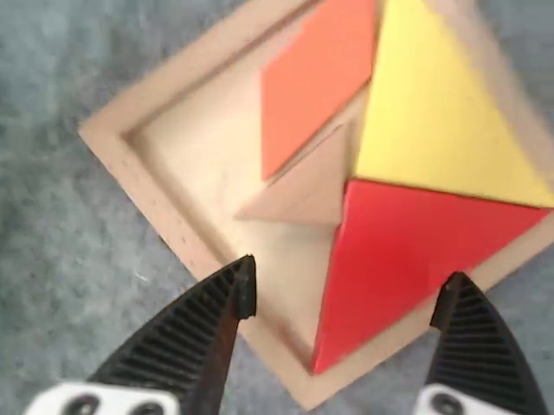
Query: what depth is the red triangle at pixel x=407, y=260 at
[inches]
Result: 5.3
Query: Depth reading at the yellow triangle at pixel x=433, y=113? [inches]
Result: 5.0
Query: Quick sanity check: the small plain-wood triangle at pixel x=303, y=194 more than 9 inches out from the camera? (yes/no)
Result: no
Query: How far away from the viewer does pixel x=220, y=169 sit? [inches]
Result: 5.3
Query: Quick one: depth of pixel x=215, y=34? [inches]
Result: 5.0
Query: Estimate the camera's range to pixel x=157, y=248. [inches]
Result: 5.5
